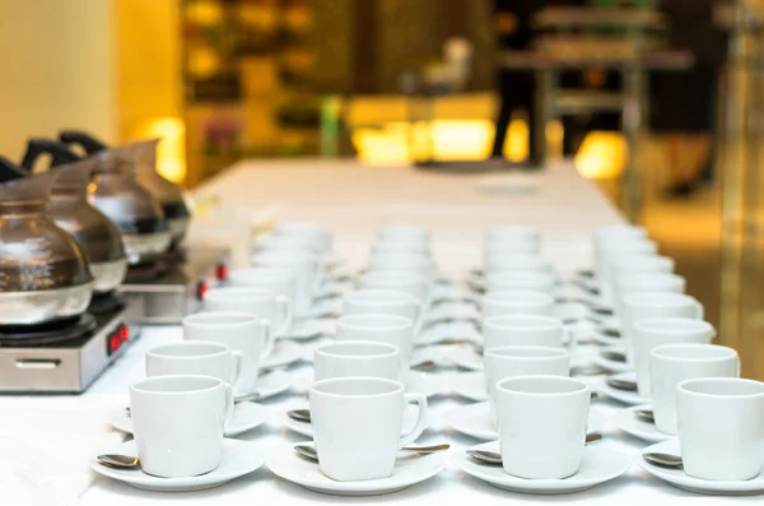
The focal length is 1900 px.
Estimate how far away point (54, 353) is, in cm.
184.4
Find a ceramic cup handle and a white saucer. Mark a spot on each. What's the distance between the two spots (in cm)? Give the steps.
Ceramic cup handle: pixel (419, 418), depth ≈ 166.5 cm
White saucer: pixel (369, 487), depth ≈ 155.4 cm
Offset across the image ≈ 6.3 cm
Depth offset = 166.5 − 155.4 = 11.1 cm
Straight-line distance = √(offset across the image² + depth offset²) = √(6.3² + 11.1²) = 12.8 cm
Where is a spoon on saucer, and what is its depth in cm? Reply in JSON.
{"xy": [408, 449], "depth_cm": 164.6}
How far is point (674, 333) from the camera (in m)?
1.861
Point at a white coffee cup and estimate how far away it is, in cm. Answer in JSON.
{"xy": [360, 426], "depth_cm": 156.7}
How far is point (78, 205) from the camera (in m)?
2.093
